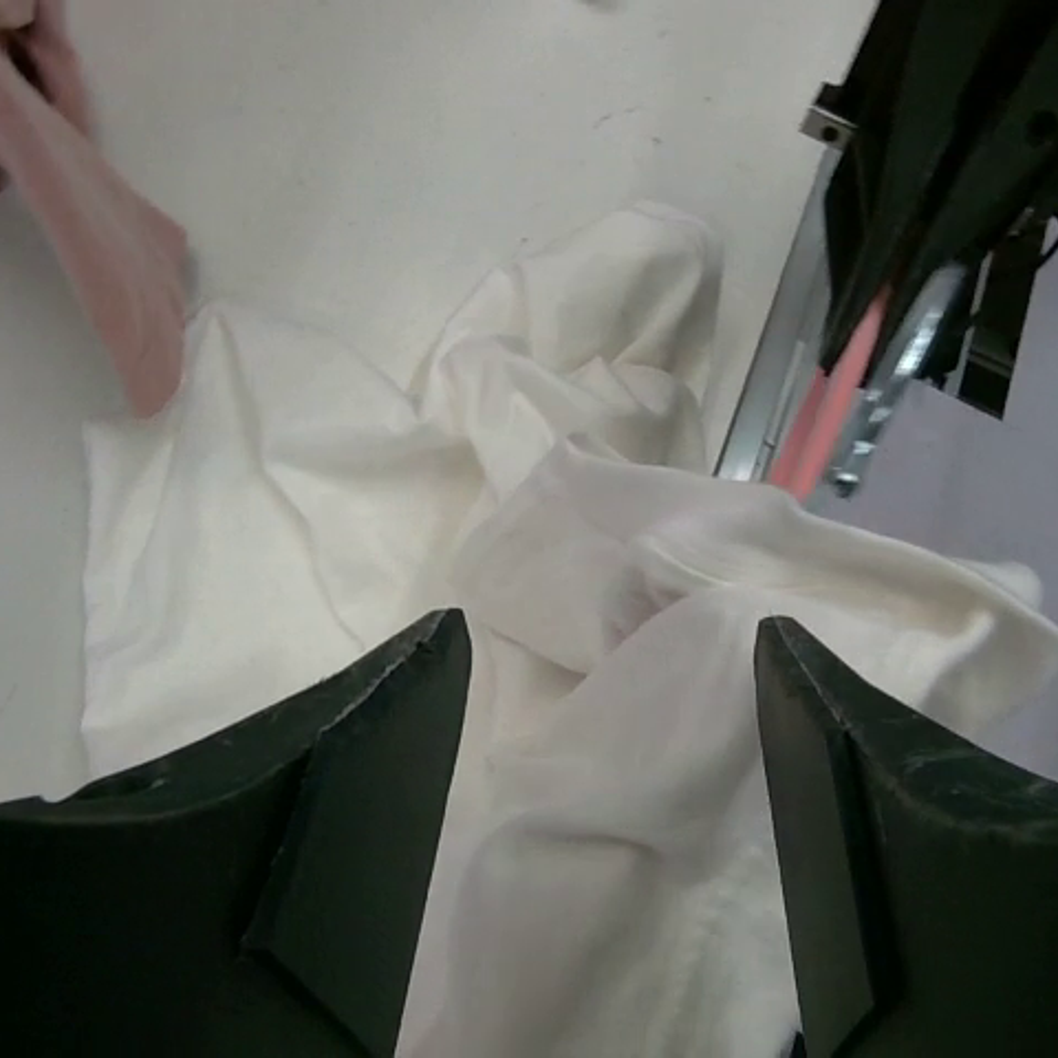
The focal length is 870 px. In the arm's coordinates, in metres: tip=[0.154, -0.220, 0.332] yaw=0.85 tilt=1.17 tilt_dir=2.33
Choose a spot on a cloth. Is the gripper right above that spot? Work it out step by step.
Cloth: pixel (18, 131)
Spot straight below the gripper: (501, 732)
Gap right in the image ≈ -0.181 m
Gap up in the image ≈ 0.183 m
Image right, in the arm's axes = (cos(yaw), sin(yaw)) = (cos(0.85), sin(0.85)) = (0.660, 0.751)
Image up, in the arm's axes = (-sin(yaw), cos(yaw)) = (-0.751, 0.660)
Move = gap right × image right + gap up × image up = -0.181 × (0.660, 0.751) + 0.183 × (-0.751, 0.660) = (-0.257, -0.015) m
Goal = tip + move = (0.154, -0.220) + (-0.257, -0.015) = (-0.103, -0.235) m
Length of the move = √((-0.257)² + (-0.015)²) = 0.257 m
Lined up (within 0.02 m)? 0.257 ≥ 0.02, so no
